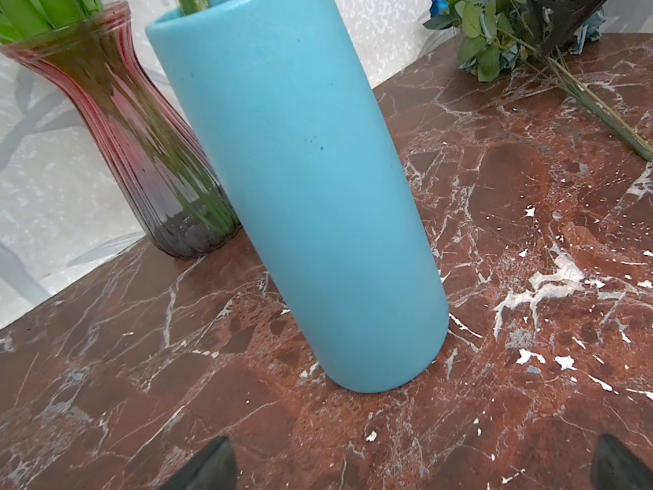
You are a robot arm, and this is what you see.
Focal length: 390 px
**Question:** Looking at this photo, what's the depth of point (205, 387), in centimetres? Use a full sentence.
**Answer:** The distance between the lens and point (205, 387) is 32.9 centimetres.

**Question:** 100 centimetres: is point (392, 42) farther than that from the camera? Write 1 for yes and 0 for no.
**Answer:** 0

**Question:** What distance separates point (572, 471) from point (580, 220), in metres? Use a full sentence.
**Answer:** In the real scene, point (572, 471) and point (580, 220) are separated by 0.188 metres, point to point.

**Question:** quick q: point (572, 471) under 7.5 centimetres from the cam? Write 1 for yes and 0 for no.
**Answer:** 0

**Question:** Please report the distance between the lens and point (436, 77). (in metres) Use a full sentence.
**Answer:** The depth of point (436, 77) is 0.606 metres.

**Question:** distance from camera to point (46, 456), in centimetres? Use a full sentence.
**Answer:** The z-distance from the camera to point (46, 456) is 34.5 centimetres.

